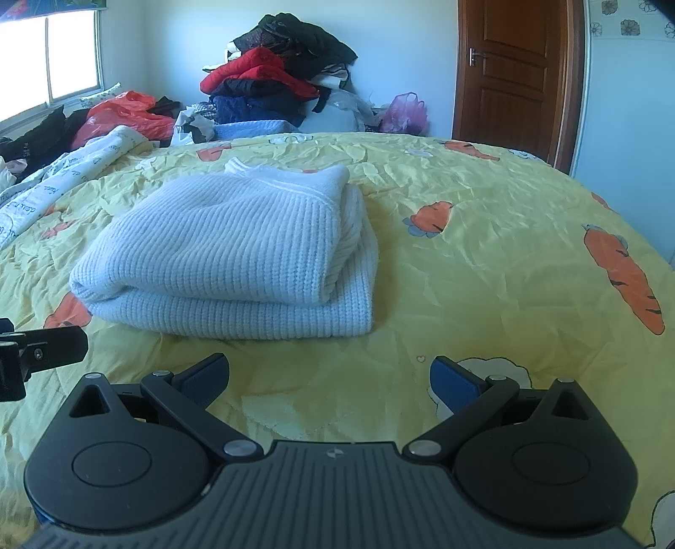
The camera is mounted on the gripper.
Input: Where in the image do you see the pale blue knitted sweater, and how far from the camera (in centimetres)?
Output: <236, 254>, 18.6 centimetres
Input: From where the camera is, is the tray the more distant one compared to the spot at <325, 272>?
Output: I can't see the tray here.
